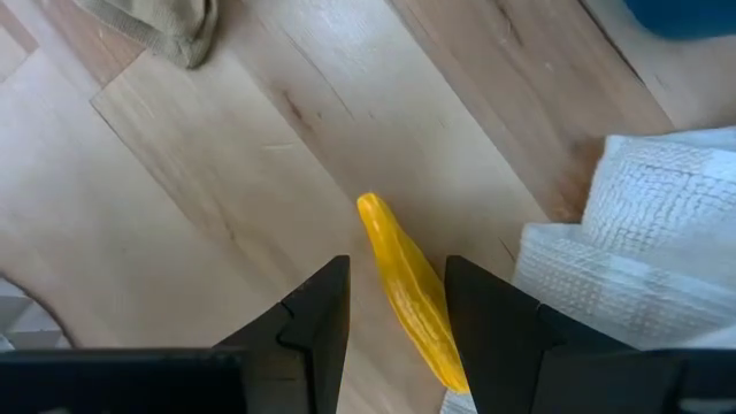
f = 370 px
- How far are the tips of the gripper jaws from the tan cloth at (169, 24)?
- About 10 cm
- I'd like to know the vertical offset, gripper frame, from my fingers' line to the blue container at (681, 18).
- Up 7 cm
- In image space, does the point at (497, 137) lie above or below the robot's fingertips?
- Above
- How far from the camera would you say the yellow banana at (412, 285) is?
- About 11 cm
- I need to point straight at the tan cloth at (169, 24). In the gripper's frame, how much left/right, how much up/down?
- Left 7 cm; up 7 cm
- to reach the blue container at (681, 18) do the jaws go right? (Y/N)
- Y
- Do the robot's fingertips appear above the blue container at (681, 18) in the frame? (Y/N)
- N
